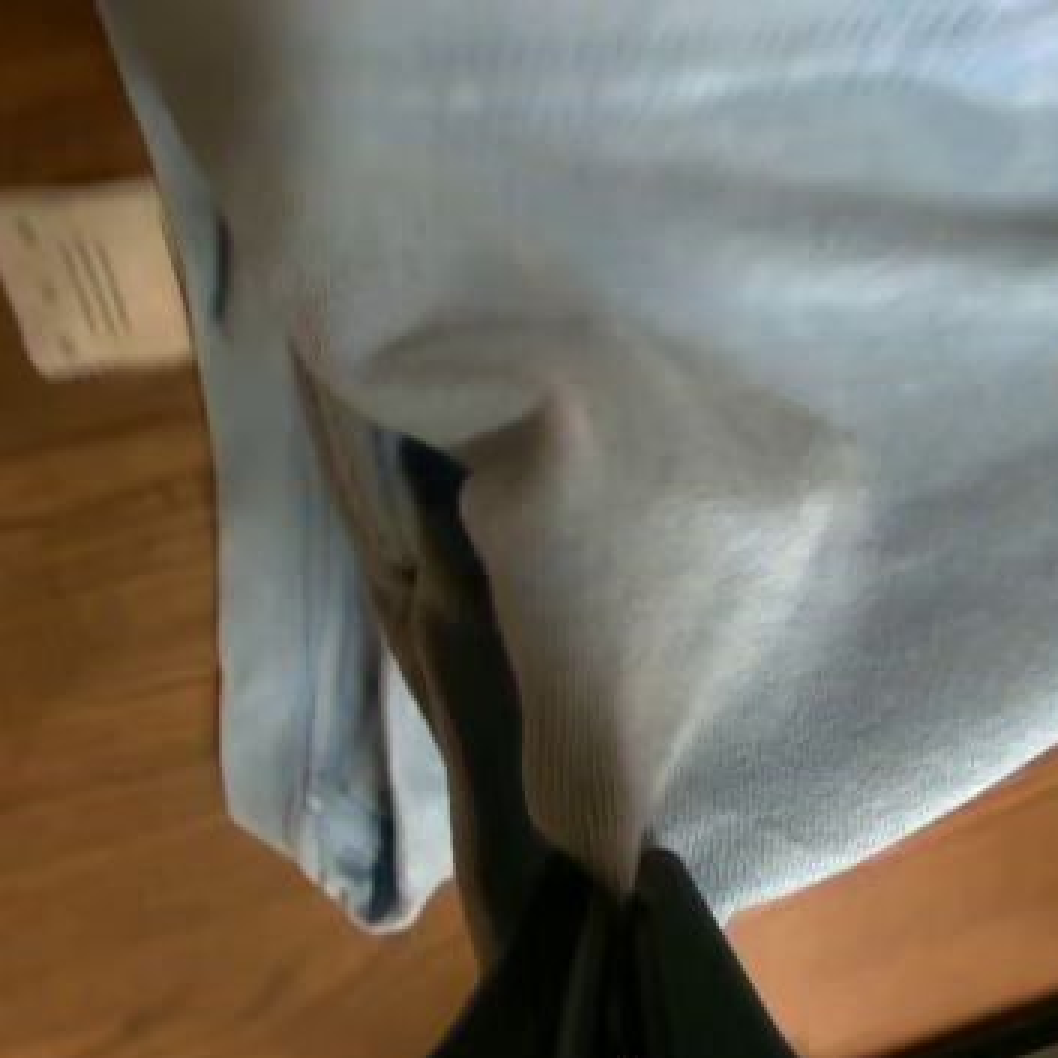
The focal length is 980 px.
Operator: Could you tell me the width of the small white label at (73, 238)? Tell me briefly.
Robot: The small white label at (73, 238) measures 2.3 centimeters across.
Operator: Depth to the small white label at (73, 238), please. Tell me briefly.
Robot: The estimated depth of the small white label at (73, 238) from the camera is 13.6 centimeters.
